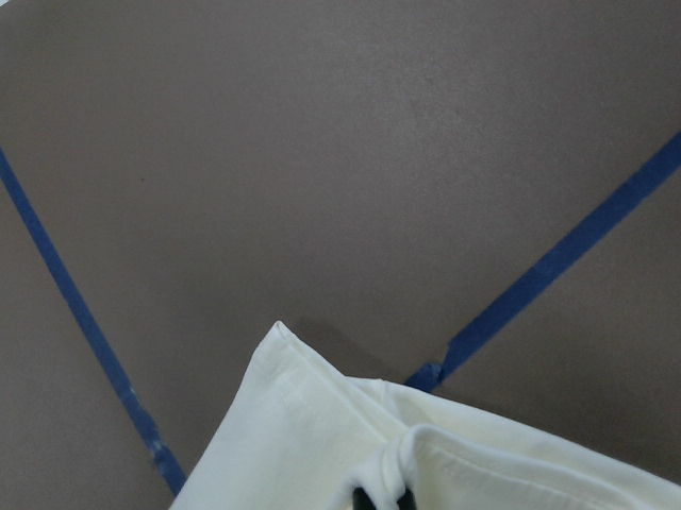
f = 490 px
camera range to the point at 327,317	225 mm
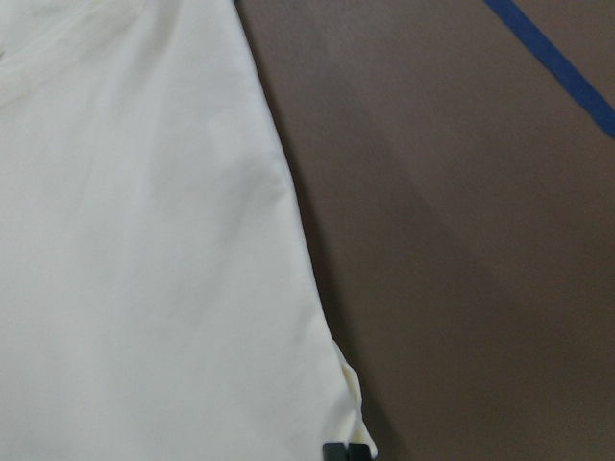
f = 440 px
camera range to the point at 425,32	229 mm
